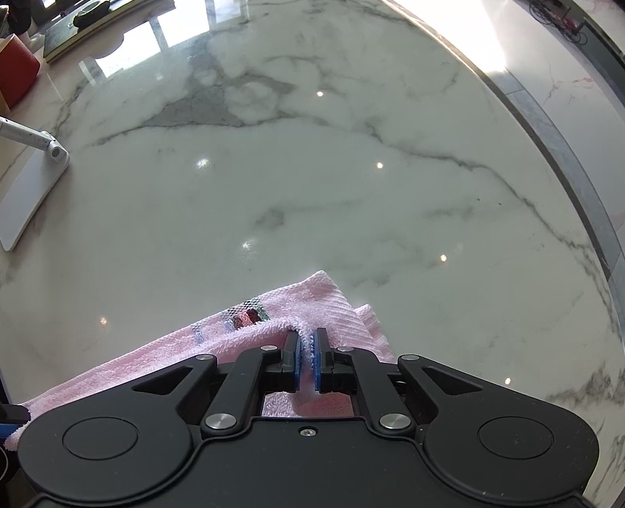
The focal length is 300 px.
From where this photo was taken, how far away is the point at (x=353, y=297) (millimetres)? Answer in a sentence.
The depth of the point at (x=353, y=297) is 173 millimetres.
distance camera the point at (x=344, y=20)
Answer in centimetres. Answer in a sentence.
The camera sees the point at (x=344, y=20) at a depth of 24.6 centimetres.
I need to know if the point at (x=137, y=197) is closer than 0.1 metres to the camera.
no
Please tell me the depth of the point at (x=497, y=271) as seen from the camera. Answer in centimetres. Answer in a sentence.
From the viewpoint of this photo, the point at (x=497, y=271) is 18.7 centimetres away.
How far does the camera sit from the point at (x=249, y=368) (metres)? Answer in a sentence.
The distance from the camera to the point at (x=249, y=368) is 0.080 metres.
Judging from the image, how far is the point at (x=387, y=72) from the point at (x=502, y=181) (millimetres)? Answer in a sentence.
The 3D distance between the point at (x=387, y=72) and the point at (x=502, y=181) comes to 139 millimetres.
